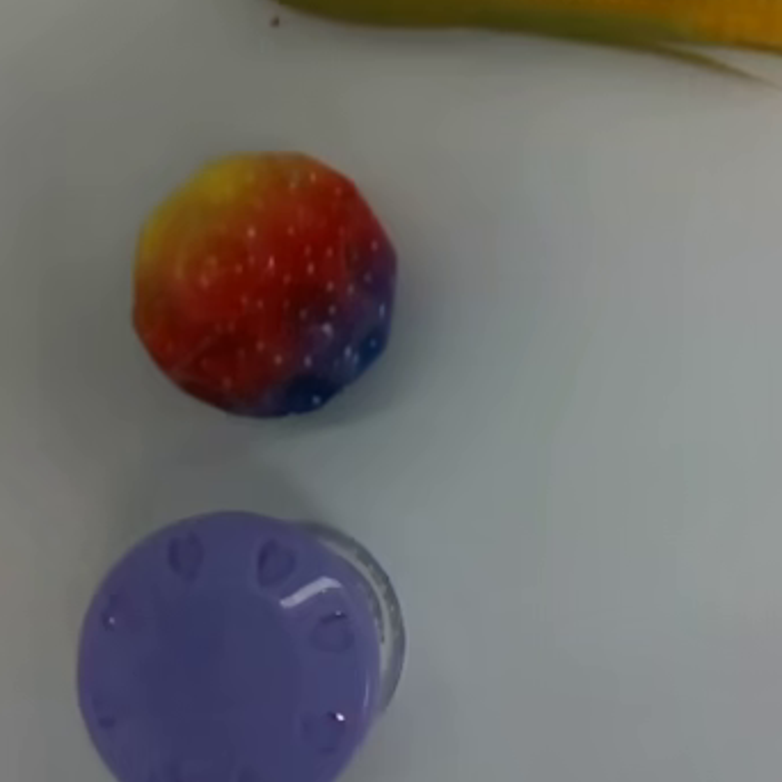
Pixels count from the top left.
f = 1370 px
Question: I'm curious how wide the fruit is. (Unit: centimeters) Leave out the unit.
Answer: 7

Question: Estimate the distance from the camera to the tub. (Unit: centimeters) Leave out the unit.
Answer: 34

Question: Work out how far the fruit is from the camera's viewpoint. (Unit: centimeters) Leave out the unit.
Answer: 34

